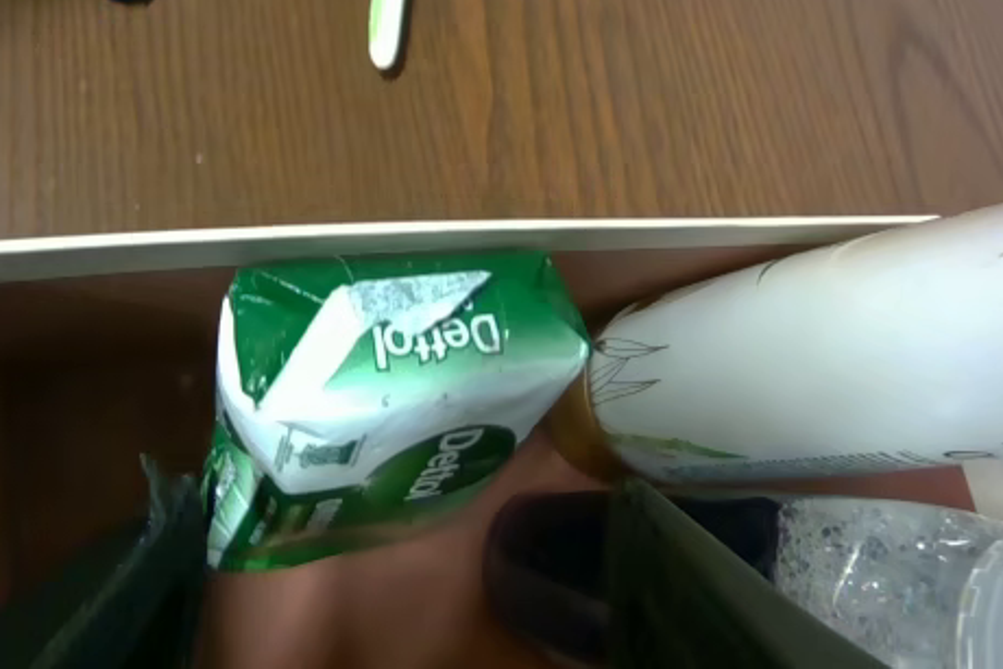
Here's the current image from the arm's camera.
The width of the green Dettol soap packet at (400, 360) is 5cm.
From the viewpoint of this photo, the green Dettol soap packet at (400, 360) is 10cm away.
